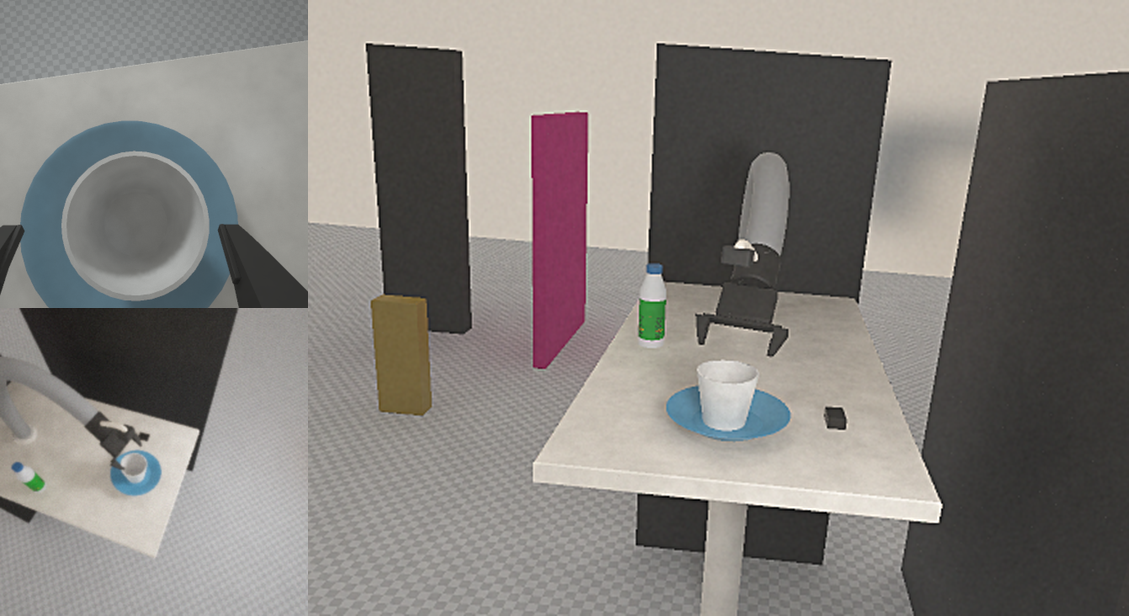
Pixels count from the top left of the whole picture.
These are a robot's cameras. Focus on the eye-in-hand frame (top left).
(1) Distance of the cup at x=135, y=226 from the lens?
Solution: About 22.0 cm from the camera.
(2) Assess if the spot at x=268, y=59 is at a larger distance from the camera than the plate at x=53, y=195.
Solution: yes
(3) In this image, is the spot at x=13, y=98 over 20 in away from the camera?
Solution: no
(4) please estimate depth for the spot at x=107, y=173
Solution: 17.2 cm, roughly.
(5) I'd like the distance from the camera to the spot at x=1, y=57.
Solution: 114.9 cm.
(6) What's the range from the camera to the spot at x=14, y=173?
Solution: I'd say 23.3 cm.
